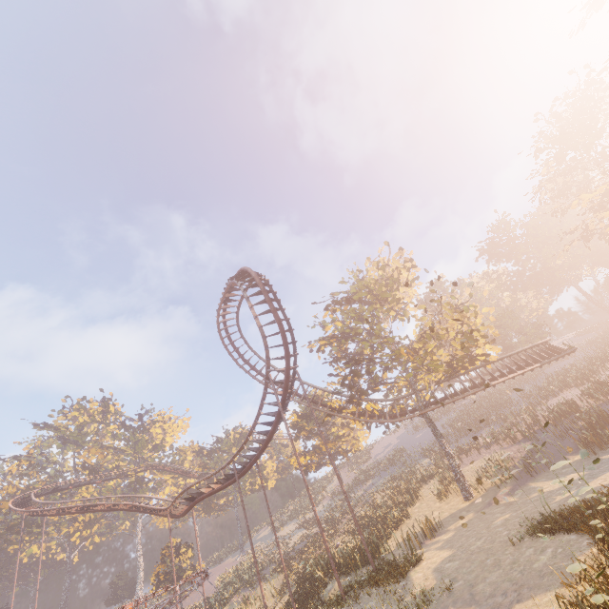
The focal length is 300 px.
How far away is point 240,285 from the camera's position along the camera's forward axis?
74.6ft

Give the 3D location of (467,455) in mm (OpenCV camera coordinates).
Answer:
(17435, 16113, 32531)

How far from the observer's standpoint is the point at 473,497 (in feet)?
71.6

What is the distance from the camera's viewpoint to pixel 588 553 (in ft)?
26.1

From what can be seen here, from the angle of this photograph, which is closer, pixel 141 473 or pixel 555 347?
pixel 555 347

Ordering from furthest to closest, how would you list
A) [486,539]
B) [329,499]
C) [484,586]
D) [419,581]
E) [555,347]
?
1. [329,499]
2. [555,347]
3. [486,539]
4. [419,581]
5. [484,586]

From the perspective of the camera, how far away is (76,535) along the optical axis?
5519 cm

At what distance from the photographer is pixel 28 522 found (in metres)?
49.1

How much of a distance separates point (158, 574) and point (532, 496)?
43.2 metres

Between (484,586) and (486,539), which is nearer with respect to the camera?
(484,586)

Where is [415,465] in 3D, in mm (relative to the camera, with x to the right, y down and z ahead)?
(13527, 19681, 37156)

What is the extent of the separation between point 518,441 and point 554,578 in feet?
78.0

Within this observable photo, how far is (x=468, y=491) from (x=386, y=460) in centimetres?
3095

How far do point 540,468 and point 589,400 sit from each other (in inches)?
459

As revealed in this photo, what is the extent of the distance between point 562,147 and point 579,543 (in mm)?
43815

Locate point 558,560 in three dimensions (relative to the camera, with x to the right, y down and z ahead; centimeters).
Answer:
(705, 713, 847)

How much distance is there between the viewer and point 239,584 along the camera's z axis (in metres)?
31.0

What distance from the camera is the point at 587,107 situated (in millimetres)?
34281

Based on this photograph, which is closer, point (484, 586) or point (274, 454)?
point (484, 586)

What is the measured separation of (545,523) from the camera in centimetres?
1048

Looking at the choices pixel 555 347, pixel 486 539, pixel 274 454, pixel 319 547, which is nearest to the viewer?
pixel 486 539

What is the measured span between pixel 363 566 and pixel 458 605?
40.3ft

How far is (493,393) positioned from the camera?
55250 millimetres
